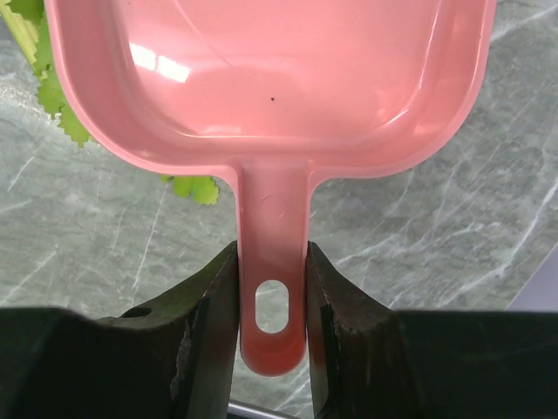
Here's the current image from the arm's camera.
camera depth of the point at (498, 36) ... 9.1 in
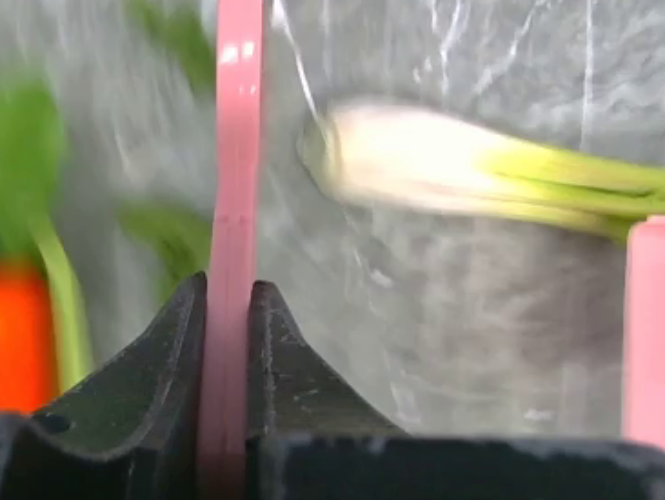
camera depth of the point at (313, 399) ... 3.4 in
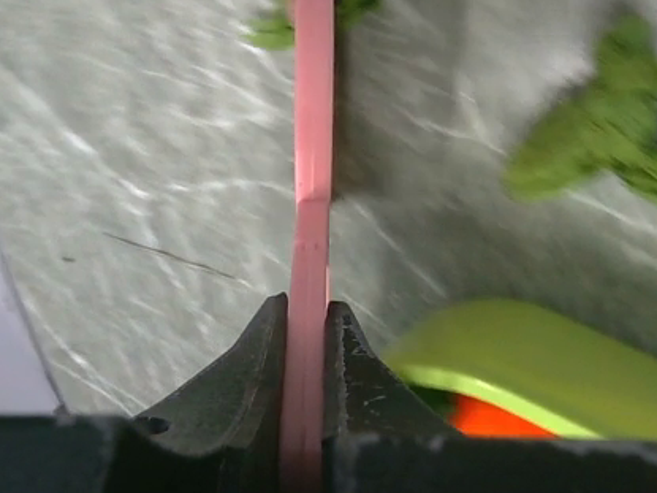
camera depth of the point at (113, 225) ... 15.2 in
